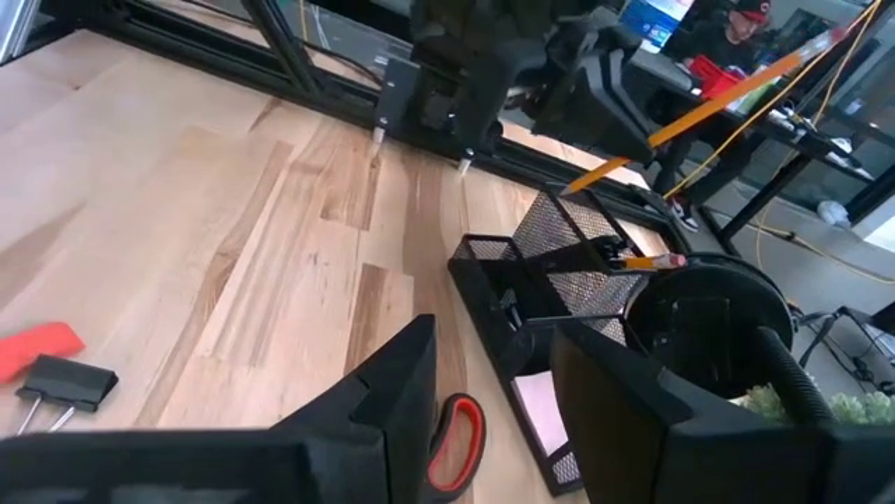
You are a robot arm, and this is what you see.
If only the black binder clip can be moved, which way, right or left, should it go in the camera image to line up with the gripper? right
From the camera's view, does putting your hand on the left side of the black binder clip and pushing move the black binder clip toward the scissors? yes
